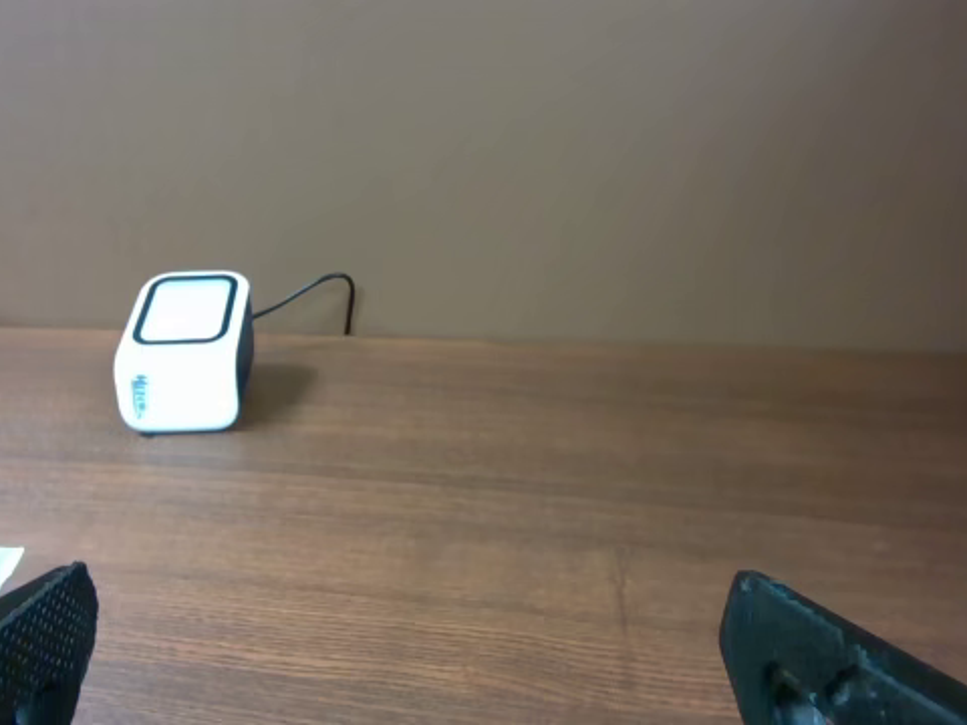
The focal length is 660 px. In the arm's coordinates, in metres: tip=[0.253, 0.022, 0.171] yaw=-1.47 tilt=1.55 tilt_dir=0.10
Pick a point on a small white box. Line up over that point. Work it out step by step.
Small white box: at (184, 355)
Where the gripper would land: below the image
Error right in the image ≈ -0.166 m
Error up in the image ≈ 0.356 m
Image right, in the arm's axes = (cos(yaw), sin(yaw)) = (cos(-1.47), sin(-1.47)) = (0.101, -0.995)
Image up, in the arm's axes = (-sin(yaw), cos(yaw)) = (0.995, 0.101)
Move = error right · image right + error up · image up = -0.166 · (0.101, -0.995) + 0.356 · (0.995, 0.101) = (0.337, 0.201) m
New position = tip + move = (0.253, 0.022) + (0.337, 0.201) = (0.590, 0.223) m
Distance to move = √(0.337² + 0.201²) = 0.392 m
Lined up before the move (within 0.02 m)? 0.392 ≥ 0.02, so no
